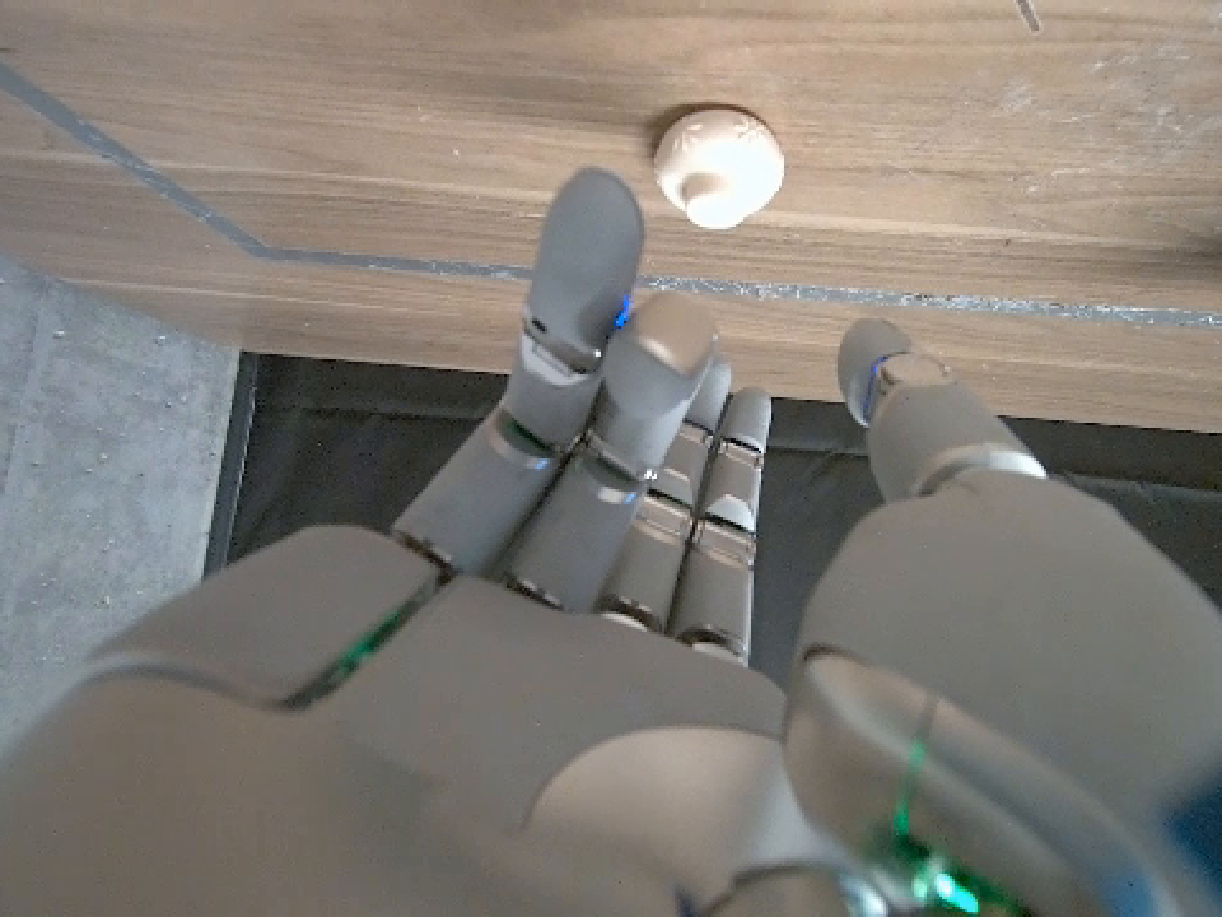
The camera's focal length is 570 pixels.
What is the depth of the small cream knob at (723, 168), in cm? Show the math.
True size ≈ 4.5 cm
Edge pixels: (677, 122), (763, 208)
Apparent size = √((763 − 677)² + (208 − 122)²) = 122 px
Depth = focal length × true size ÷ apparent size = 570 × 4.5 ÷ 122 = 21.0 cm
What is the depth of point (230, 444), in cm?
62.5
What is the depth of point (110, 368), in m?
0.502
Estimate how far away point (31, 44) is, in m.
0.212
